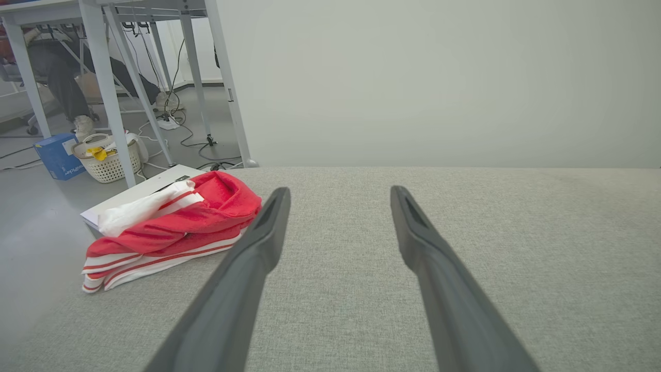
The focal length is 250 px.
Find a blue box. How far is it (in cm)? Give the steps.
Position in the image: (63, 164)
Edge pixels: (52, 136), (70, 177)
Size in pixels = √((70 - 52)² + (177 - 136)²) = 45 px
Real size ≈ 19.1 cm
Depth = focal length · real size / size in pixels = 250 · 19.1 / 45 = 106.1 cm
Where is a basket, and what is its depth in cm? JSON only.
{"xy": [106, 171], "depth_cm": 102.9}
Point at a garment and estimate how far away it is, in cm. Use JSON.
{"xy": [189, 229], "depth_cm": 23.7}
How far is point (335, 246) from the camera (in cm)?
27.9
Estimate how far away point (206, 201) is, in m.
0.24
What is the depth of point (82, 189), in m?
1.04
